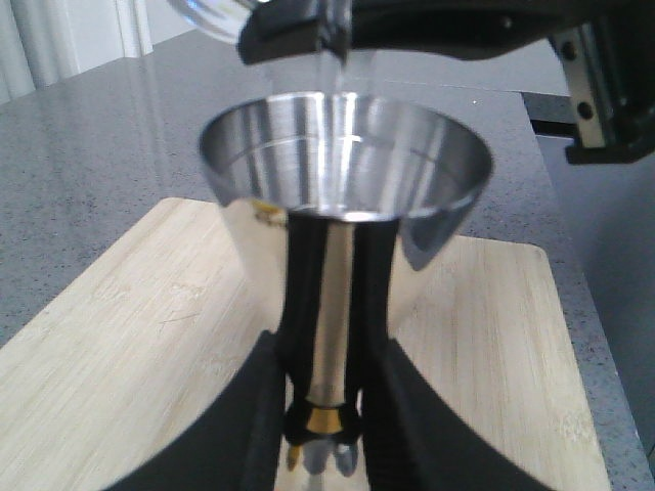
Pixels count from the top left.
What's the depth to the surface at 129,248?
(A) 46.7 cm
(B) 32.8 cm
B
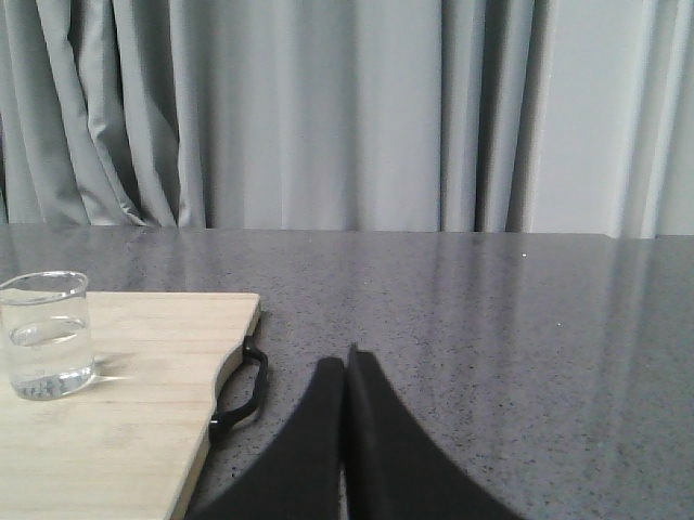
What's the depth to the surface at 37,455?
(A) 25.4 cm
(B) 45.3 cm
A
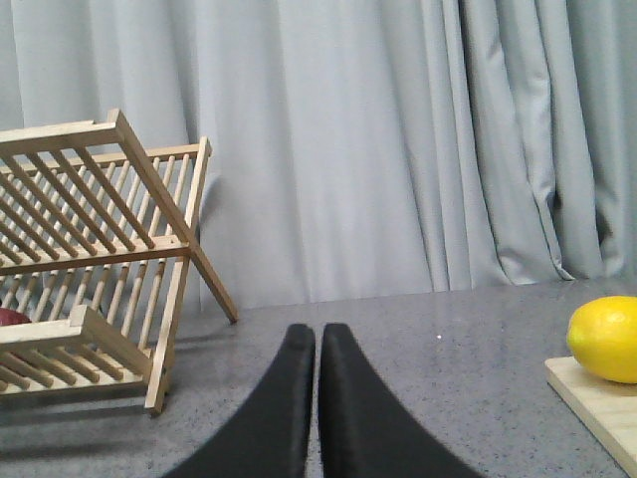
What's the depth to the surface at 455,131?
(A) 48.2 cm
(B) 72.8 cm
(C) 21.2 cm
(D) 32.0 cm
B
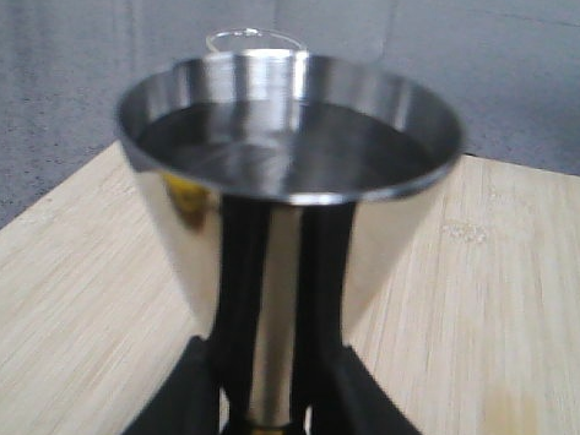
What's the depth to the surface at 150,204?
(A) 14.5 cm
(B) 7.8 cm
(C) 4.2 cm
B
